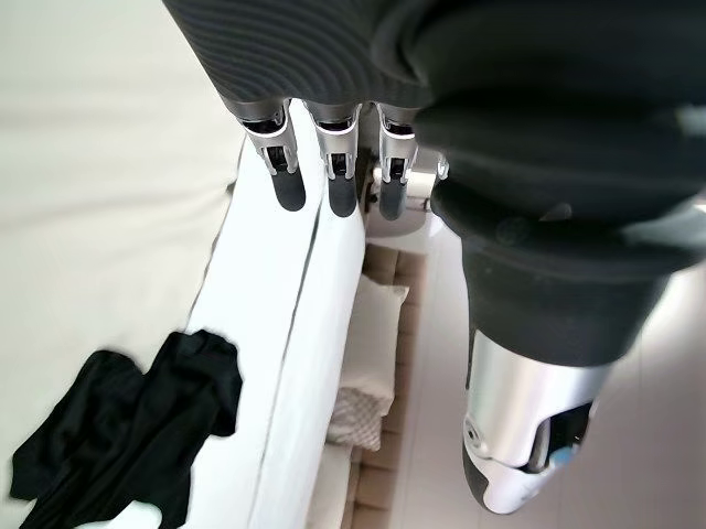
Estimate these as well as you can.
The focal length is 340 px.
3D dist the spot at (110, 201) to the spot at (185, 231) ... 11.4 cm
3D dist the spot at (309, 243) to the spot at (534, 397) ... 88.3 cm
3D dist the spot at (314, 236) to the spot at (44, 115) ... 68.1 cm
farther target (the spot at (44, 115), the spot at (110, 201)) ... the spot at (110, 201)
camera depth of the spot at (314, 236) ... 96.0 cm
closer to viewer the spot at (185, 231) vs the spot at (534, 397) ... the spot at (534, 397)
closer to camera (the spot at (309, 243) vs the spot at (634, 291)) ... the spot at (634, 291)
